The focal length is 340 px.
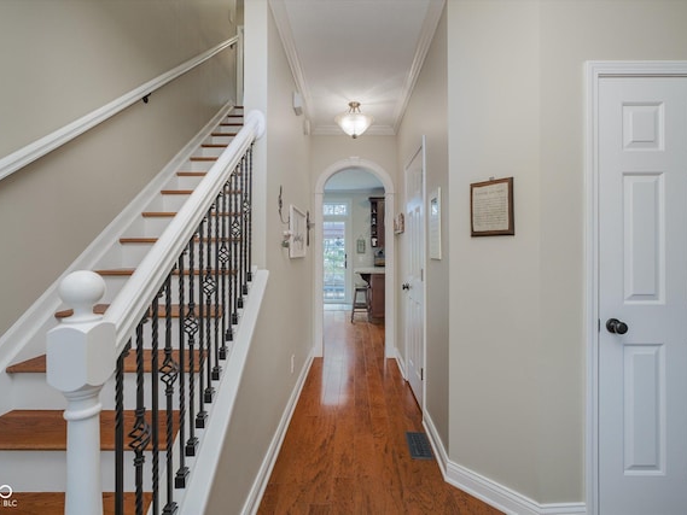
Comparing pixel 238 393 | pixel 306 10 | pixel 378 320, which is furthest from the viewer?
pixel 378 320

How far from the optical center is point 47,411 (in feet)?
4.69

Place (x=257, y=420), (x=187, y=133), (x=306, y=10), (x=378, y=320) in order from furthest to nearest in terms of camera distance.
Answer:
(x=378, y=320), (x=187, y=133), (x=306, y=10), (x=257, y=420)

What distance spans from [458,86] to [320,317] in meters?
2.97

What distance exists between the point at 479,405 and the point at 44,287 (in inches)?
88.2

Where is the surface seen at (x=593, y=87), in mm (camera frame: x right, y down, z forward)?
(1154, -784, 1533)

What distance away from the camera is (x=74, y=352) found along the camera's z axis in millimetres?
640

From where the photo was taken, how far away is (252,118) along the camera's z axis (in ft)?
6.20

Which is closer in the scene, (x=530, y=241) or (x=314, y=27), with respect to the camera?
(x=530, y=241)

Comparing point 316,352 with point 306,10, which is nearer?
point 306,10

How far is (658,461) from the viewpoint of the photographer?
5.03 feet

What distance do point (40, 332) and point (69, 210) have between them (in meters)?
0.62

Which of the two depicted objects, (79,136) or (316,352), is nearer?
(79,136)

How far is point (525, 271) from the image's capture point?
1.59m

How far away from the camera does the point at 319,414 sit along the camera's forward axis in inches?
105

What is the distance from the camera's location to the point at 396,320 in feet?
13.4

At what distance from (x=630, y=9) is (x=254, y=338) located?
235cm

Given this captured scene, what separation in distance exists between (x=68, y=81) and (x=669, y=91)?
2.91 metres

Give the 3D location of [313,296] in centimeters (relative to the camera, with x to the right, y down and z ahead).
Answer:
(-36, 47, 411)

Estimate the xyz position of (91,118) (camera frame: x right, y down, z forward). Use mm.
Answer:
(-1334, -736, 1848)

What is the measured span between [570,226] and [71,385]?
1.85 meters

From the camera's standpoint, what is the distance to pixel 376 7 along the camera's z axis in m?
2.14

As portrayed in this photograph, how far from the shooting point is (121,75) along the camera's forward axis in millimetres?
2168
